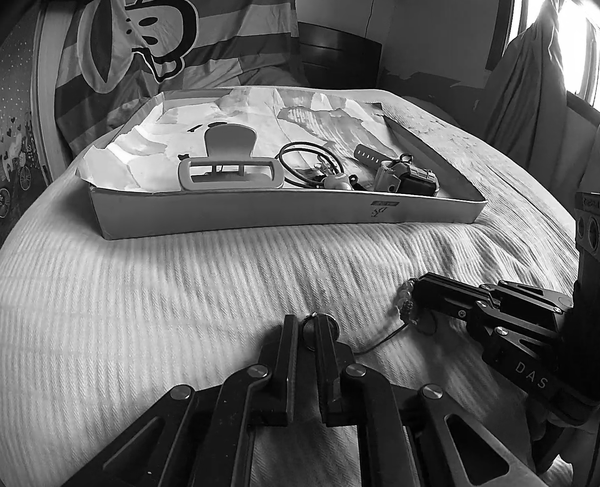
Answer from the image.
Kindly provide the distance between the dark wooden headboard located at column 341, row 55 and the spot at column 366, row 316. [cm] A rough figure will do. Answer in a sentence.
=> The 3D distance between the dark wooden headboard located at column 341, row 55 and the spot at column 366, row 316 comes to 173 cm.
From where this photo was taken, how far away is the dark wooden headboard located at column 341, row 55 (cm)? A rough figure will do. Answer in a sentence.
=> From where the picture was taken, the dark wooden headboard located at column 341, row 55 is about 127 cm away.
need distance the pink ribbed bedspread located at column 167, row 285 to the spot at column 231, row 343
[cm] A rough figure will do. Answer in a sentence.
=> The distance of the pink ribbed bedspread located at column 167, row 285 from the spot at column 231, row 343 is about 4 cm.
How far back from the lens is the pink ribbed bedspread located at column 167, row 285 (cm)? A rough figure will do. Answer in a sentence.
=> Along the camera's viewing axis, the pink ribbed bedspread located at column 167, row 285 is 10 cm out.
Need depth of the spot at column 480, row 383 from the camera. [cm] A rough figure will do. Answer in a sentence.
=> The depth of the spot at column 480, row 383 is 10 cm.
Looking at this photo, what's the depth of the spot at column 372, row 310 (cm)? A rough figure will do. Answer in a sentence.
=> Looking through the camera, the spot at column 372, row 310 is about 12 cm away.
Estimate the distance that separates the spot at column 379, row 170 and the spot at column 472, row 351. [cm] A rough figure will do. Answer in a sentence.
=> The estimated distance from the spot at column 472, row 351 to the spot at column 379, row 170 is 15 cm.
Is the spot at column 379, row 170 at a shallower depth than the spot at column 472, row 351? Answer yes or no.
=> No.
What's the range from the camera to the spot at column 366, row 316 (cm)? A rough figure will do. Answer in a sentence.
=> The range from the camera to the spot at column 366, row 316 is 12 cm.
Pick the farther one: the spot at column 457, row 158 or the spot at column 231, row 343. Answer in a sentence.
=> Comparing the spot at column 231, row 343 and the spot at column 457, row 158, the more distant object is the spot at column 457, row 158.
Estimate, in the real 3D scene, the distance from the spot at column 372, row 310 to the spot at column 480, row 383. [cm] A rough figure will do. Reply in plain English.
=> Straight-line distance, the spot at column 372, row 310 to the spot at column 480, row 383: 8 cm.
